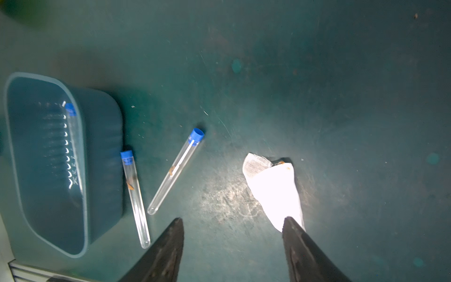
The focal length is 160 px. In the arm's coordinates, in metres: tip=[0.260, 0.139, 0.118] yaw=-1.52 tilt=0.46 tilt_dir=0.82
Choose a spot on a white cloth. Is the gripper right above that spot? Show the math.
White cloth: at (270, 180)
Spot straight below the gripper: (262, 171)
Error right in the picture ≈ 0.010 m
Error up in the picture ≈ -0.008 m
Picture right, in the arm's axes = (cos(yaw), sin(yaw)) = (cos(-1.52), sin(-1.52)) = (0.051, -0.999)
Picture up, in the arm's axes = (-sin(yaw), cos(yaw)) = (0.999, 0.051)
Move = error right * picture right + error up * picture up = 0.010 * (0.051, -0.999) + (-0.008) * (0.999, 0.051) = (-0.007, -0.010) m
New position = tip + move = (0.260, 0.139) + (-0.007, -0.010) = (0.253, 0.129) m
Distance to move = sqrt((-0.007)^2 + (-0.010)^2) = 0.012 m
Lined up (within 0.02 m)? 0.012 < 0.02, so yes
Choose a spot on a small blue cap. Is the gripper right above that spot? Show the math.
Small blue cap: at (196, 135)
Spot straight below the gripper: (262, 171)
Error right in the picture ≈ -0.086 m
Error up in the picture ≈ 0.036 m
Picture right, in the arm's axes = (cos(yaw), sin(yaw)) = (cos(-1.52), sin(-1.52)) = (0.051, -0.999)
Picture up, in the arm's axes = (-sin(yaw), cos(yaw)) = (0.999, 0.051)
Move = error right * picture right + error up * picture up = -0.086 * (0.051, -0.999) + 0.036 * (0.999, 0.051) = (0.032, 0.088) m
New position = tip + move = (0.260, 0.139) + (0.032, 0.088) = (0.292, 0.227) m
Distance to move = sqrt(0.032^2 + 0.088^2) = 0.094 m
Lined up (within 0.02 m)? 0.094 >= 0.02, so no
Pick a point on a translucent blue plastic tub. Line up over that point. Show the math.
Translucent blue plastic tub: at (64, 121)
Spot straight below the gripper: (262, 171)
Error right in the picture ≈ -0.361 m
Error up in the picture ≈ 0.046 m
Picture right, in the arm's axes = (cos(yaw), sin(yaw)) = (cos(-1.52), sin(-1.52)) = (0.051, -0.999)
Picture up, in the arm's axes = (-sin(yaw), cos(yaw)) = (0.999, 0.051)
Move = error right * picture right + error up * picture up = -0.361 * (0.051, -0.999) + 0.046 * (0.999, 0.051) = (0.028, 0.363) m
New position = tip + move = (0.260, 0.139) + (0.028, 0.363) = (0.288, 0.502) m
Distance to move = sqrt(0.028^2 + 0.363^2) = 0.364 m
Lined up to begin with (within 0.02 m)? 0.364 >= 0.02, so no
